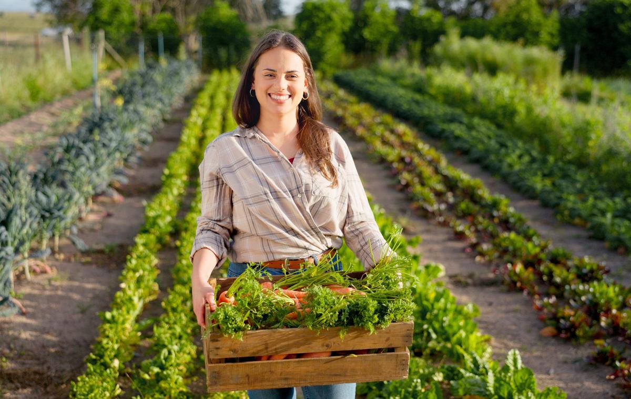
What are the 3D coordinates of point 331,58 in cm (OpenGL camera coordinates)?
(56, 514, -2197)

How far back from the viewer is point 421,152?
9.01 meters

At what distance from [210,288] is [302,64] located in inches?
33.2

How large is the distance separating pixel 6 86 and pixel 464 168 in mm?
9266

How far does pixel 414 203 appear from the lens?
7.17 meters

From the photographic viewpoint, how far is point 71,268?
518cm

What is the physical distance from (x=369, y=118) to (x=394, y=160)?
125 inches

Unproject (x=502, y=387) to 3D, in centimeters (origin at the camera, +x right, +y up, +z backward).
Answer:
(91, -92, -294)

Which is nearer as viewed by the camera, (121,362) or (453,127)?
(121,362)

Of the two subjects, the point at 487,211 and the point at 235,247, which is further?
the point at 487,211

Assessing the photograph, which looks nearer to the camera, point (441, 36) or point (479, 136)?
point (479, 136)

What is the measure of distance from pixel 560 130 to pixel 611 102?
4757 mm

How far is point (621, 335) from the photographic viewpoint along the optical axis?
4102 millimetres

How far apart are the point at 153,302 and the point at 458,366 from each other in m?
2.38

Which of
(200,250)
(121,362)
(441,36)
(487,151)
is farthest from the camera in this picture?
(441,36)

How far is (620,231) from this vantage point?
5719mm

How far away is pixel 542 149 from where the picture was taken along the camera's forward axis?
9383 mm

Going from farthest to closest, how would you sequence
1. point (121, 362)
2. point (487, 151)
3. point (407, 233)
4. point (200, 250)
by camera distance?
point (487, 151)
point (407, 233)
point (121, 362)
point (200, 250)

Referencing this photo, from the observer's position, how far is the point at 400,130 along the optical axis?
1044 cm

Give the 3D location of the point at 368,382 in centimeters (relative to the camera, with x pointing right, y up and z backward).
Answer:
(30, -103, -338)

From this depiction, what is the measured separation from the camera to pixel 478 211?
264 inches

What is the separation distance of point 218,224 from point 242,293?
473 mm

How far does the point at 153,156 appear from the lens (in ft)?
31.6
